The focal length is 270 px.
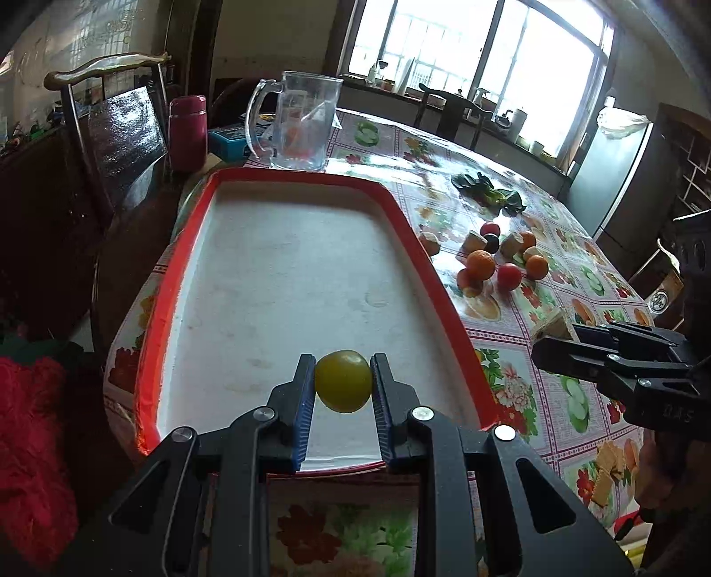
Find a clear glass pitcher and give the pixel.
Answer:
[295, 126]

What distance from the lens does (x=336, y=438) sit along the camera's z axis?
5.61 inches

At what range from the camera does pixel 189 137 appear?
344 mm

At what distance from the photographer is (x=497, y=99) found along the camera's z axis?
125.6cm

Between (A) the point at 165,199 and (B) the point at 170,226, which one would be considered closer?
(B) the point at 170,226

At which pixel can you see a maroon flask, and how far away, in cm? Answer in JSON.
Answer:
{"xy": [188, 132], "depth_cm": 33.9}

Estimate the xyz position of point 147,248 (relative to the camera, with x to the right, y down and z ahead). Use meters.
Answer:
(-0.219, -0.049, 0.249)

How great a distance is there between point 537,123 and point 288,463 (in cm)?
217.5

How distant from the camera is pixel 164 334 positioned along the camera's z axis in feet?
0.470

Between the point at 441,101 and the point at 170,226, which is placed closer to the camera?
the point at 170,226

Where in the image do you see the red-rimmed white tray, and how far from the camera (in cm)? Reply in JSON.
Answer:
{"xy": [284, 266], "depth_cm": 22.9}

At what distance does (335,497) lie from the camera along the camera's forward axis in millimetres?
118

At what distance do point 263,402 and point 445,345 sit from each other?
0.137m

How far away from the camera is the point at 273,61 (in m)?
1.220

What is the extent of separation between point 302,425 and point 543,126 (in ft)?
7.199

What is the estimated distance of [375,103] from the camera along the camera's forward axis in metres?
1.354

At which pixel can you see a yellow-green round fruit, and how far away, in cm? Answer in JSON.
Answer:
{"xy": [343, 380], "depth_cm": 10.6}

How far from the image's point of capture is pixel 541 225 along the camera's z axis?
18.57 inches

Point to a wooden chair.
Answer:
(116, 132)

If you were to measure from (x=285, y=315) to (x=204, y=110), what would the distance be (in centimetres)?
39.4

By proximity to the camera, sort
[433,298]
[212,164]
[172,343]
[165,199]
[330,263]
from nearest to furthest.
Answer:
[172,343] → [433,298] → [330,263] → [165,199] → [212,164]

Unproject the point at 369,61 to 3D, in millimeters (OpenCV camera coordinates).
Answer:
(177, -1470, 1283)
